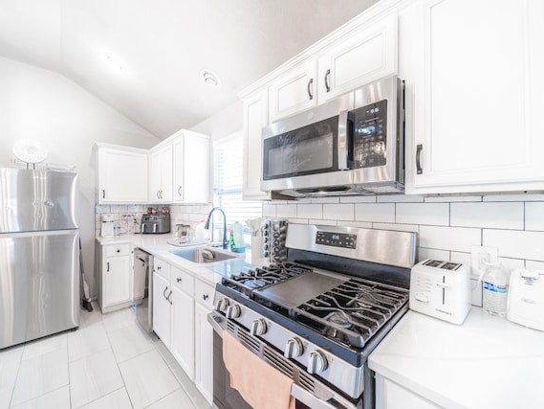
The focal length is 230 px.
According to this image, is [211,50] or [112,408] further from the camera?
[211,50]

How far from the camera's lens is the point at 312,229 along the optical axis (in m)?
1.47

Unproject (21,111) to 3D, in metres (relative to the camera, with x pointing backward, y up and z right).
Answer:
(-2.70, 1.13, -3.06)

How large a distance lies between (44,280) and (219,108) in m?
2.49

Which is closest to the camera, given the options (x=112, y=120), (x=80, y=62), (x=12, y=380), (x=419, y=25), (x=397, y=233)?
(x=419, y=25)

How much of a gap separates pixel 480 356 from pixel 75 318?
3250 mm

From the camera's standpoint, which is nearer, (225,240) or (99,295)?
(225,240)

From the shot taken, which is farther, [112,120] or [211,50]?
[112,120]

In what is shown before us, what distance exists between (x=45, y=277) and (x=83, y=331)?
2.29ft

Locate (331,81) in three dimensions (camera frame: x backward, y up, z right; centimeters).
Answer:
(-118, 63, 30)

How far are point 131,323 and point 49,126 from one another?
107 inches

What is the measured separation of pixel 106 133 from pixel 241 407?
3.80 m

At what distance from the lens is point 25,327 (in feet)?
6.92

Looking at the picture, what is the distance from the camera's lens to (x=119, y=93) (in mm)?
2927

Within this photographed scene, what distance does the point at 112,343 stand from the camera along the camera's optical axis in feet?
7.18

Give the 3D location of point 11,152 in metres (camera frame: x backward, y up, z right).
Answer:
(-2.62, 0.61, -3.09)

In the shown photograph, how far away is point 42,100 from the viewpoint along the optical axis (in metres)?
2.84

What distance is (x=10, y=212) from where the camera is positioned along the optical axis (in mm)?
2020

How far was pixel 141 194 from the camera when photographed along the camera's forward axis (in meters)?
3.29

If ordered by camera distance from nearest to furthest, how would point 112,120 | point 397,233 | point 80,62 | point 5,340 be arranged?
point 397,233 < point 5,340 < point 80,62 < point 112,120

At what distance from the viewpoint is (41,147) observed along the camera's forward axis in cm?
238

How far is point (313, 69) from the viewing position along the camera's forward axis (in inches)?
49.5

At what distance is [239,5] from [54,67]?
295cm
